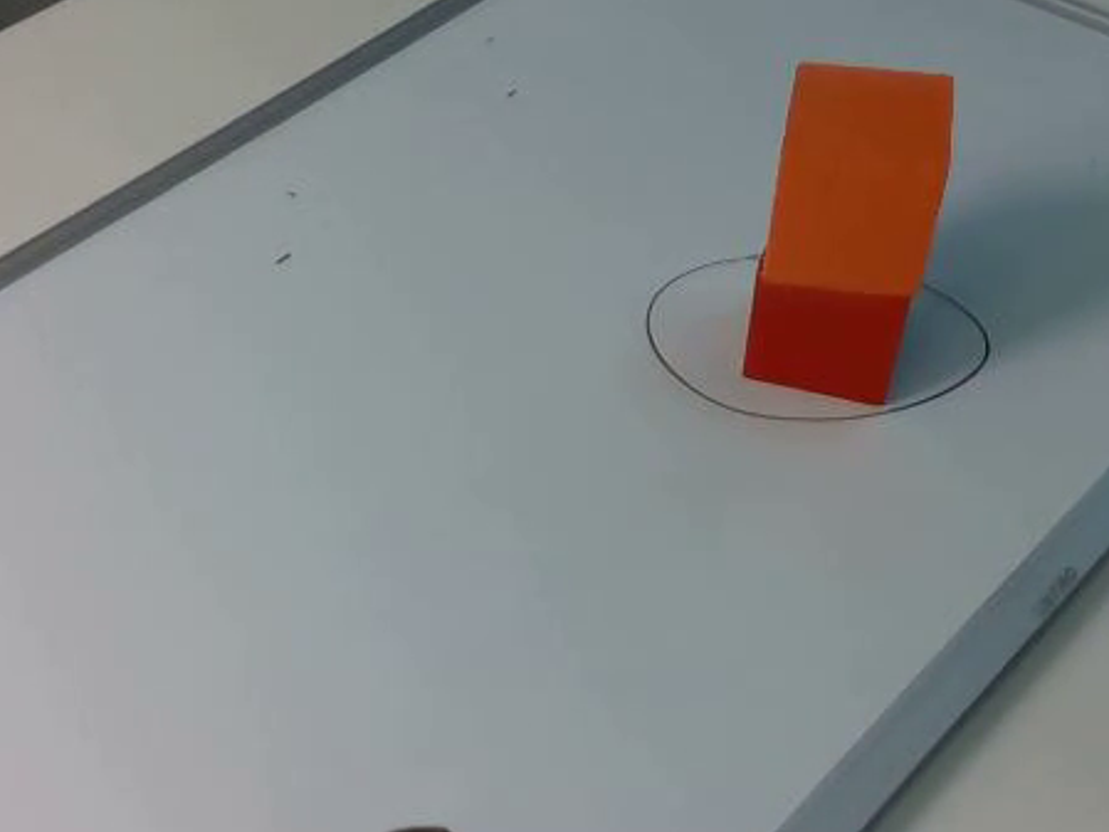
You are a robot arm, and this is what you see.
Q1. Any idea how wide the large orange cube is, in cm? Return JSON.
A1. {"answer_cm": 5.0}

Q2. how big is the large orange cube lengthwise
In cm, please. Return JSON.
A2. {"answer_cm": 10.9}

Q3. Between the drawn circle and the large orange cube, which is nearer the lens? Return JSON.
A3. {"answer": "large orange cube"}

